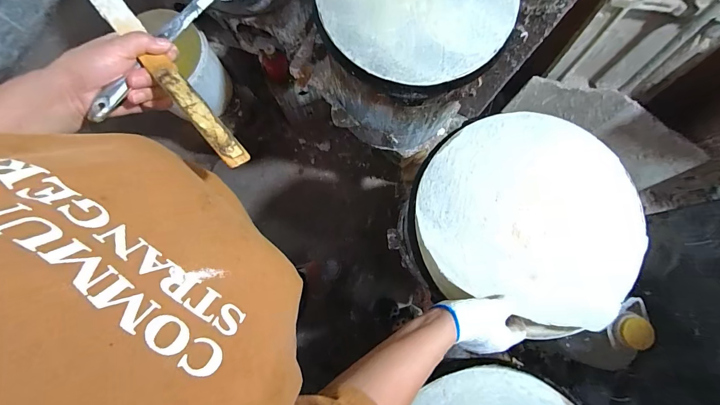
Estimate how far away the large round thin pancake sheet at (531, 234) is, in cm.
53.5
